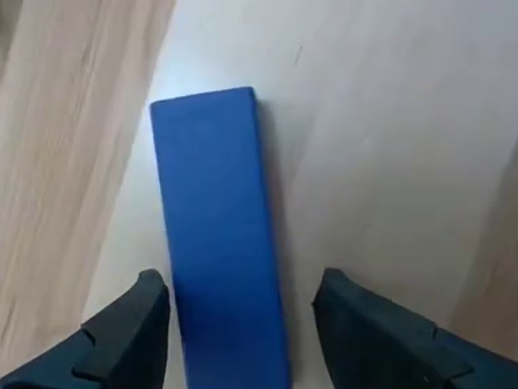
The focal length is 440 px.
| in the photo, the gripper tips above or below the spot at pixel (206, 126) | below |
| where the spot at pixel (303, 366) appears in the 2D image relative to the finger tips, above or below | below |
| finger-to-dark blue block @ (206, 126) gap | 1.6 in |
